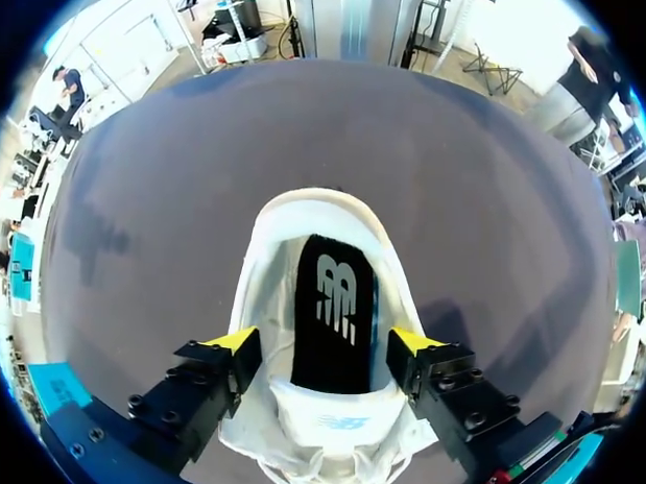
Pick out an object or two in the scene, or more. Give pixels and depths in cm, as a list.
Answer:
- black insole [332,310]: 11.4 cm
- shoe [274,305]: 11.5 cm

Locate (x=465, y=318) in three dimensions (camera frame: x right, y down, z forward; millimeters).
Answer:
(138, 73, 171)

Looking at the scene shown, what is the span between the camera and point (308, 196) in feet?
0.343

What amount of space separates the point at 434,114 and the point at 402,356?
28.8cm

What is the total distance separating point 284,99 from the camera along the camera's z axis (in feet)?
0.790

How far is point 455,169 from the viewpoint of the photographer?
0.208 m

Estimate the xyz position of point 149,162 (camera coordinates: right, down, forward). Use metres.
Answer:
(-0.253, -0.119, 0.234)

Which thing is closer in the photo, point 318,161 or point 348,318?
point 348,318

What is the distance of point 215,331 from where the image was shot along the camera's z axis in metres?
0.179

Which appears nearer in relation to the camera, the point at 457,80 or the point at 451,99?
the point at 451,99

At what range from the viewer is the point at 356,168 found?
210 mm

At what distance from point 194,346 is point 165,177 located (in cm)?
25.1

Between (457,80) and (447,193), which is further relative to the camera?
(457,80)

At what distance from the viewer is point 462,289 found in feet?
0.583

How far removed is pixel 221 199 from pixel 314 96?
6.84 inches

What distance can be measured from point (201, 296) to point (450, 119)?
14.32 inches

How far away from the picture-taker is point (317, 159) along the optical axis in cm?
21.5

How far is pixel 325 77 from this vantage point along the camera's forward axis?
25.0cm
